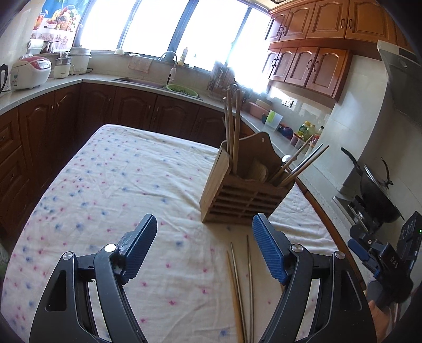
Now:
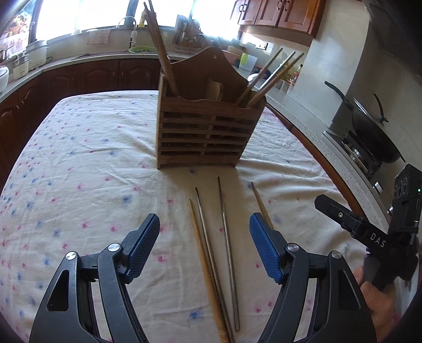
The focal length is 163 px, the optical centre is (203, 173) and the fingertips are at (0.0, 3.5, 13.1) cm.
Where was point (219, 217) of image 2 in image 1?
[246, 265]
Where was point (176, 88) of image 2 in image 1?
[236, 168]
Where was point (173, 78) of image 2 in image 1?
[237, 160]
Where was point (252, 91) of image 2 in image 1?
[285, 172]
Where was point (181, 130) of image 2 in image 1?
[231, 198]
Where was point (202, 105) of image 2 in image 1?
[251, 184]
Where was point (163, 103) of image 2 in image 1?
[225, 179]
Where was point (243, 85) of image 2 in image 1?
[278, 164]
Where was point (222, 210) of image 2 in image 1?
[248, 260]
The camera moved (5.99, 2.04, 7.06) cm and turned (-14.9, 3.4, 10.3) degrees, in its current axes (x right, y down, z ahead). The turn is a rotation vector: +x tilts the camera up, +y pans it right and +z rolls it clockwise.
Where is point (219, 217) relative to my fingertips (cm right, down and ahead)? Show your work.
Match in image 1: (246, 265)
Lens distortion: too large to triangulate
Depth ≈ 21.0 cm
Right of the camera = (x - centre x) * depth / focal length = (219 - 203) * 21.0 / 163 = 2.1 cm
Down from the camera = (y - centre y) * depth / focal length = (217 - 173) * 21.0 / 163 = 5.7 cm
Offset = (right, down, depth) - fingertips = (2.1, 5.7, 21.0) - (0.0, 3.5, 13.1) = (2.1, 2.2, 7.9) cm
Between the fingers? no
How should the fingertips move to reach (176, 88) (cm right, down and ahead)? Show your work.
Match in image 1: (236, 168)
Lens distortion: too large to triangulate
Depth ≈ 16.8 cm
Right of the camera ≈ -3.1 cm
Down from the camera ≈ -9.8 cm
Offset = (right, down, depth) - fingertips = (-3.1, -9.8, 16.8) - (0.0, 3.5, 13.1) = (-3.1, -13.3, 3.7) cm
Between the fingers? no
